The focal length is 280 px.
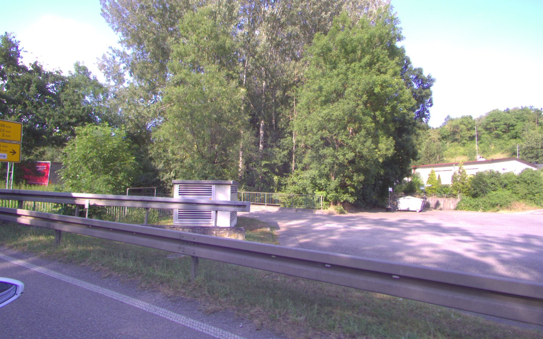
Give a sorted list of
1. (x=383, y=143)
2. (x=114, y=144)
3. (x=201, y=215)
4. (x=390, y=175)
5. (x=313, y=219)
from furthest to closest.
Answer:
(x=390, y=175) > (x=383, y=143) > (x=313, y=219) > (x=114, y=144) > (x=201, y=215)

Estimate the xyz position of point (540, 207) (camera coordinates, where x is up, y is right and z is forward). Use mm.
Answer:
(-4584, 33467, 34775)

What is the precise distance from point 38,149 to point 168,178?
10.1 metres

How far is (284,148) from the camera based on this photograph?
102ft

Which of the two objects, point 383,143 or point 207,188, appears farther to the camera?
point 383,143

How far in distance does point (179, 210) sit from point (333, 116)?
12.4 meters

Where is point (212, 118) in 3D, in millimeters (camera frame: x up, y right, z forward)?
(2094, -2533, 11981)

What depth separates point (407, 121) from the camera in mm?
24327

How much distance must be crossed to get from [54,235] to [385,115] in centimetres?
2004

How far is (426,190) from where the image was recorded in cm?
4526

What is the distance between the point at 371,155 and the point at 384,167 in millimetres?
8382

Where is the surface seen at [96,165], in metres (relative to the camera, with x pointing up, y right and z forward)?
(0.18, -9.16, 14.61)

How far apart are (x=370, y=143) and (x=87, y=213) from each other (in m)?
15.9

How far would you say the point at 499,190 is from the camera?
3796 cm

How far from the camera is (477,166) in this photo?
4802 cm

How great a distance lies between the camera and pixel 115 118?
109 ft

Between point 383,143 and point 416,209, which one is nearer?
point 383,143

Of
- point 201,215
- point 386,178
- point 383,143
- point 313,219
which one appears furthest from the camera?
point 386,178

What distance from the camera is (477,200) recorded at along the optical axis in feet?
124

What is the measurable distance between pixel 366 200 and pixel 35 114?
27520mm

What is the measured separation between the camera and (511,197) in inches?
1400

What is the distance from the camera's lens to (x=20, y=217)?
6.53m

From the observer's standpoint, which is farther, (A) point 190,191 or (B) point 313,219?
(B) point 313,219
